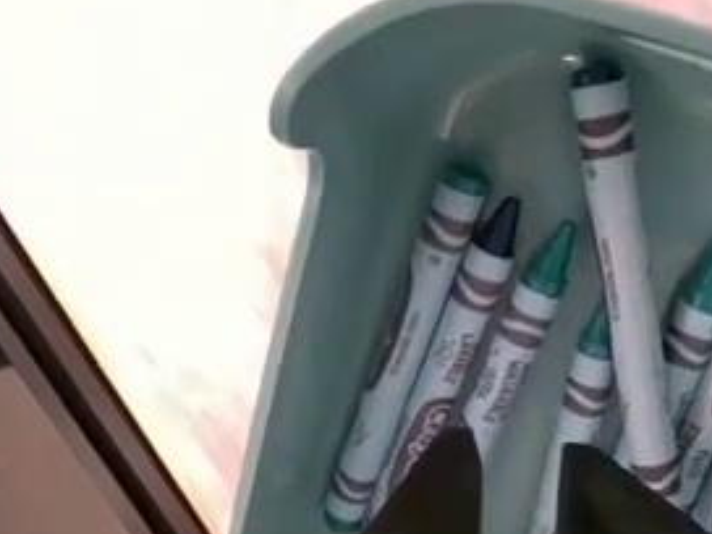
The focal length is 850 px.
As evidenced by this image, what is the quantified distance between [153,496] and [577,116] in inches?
4.98

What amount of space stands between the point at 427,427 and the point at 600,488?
0.263 feet

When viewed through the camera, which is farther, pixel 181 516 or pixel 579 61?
pixel 181 516

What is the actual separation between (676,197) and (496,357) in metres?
0.043

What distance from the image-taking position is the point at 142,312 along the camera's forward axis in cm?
18.1

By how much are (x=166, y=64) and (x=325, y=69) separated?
7.4 centimetres

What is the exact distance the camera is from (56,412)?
194mm

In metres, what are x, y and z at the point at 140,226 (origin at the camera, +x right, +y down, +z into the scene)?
(-0.042, -0.008, 0.175)

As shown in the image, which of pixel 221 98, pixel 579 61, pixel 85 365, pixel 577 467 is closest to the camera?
pixel 577 467

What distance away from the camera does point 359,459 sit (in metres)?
0.169

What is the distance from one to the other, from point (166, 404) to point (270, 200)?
5.4 centimetres

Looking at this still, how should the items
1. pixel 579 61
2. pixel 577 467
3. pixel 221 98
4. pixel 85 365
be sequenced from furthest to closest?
pixel 85 365
pixel 221 98
pixel 579 61
pixel 577 467

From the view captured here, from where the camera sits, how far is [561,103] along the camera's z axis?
0.140 m

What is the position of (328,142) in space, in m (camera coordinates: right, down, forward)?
(-0.003, -0.016, 0.115)

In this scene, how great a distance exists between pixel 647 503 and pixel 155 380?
0.418 ft

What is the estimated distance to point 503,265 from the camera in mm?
150

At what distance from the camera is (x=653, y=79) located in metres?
0.134

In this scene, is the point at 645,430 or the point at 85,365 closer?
the point at 645,430

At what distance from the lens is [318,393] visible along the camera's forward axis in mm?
153

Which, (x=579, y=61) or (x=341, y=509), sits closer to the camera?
(x=579, y=61)

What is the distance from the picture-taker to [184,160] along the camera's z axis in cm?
16.7

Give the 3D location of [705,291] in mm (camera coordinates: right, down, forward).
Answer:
(60, 4, 140)

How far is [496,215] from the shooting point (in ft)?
0.487
